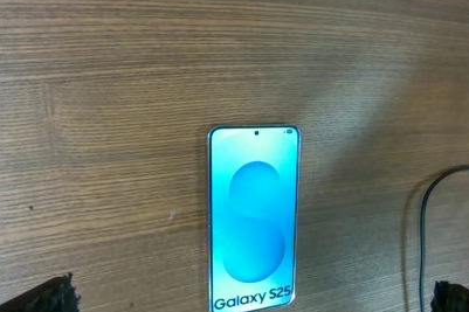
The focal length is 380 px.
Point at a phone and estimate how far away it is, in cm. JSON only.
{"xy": [254, 152], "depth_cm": 27.3}
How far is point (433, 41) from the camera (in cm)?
33.3
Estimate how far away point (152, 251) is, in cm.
26.4
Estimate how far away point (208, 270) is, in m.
0.284
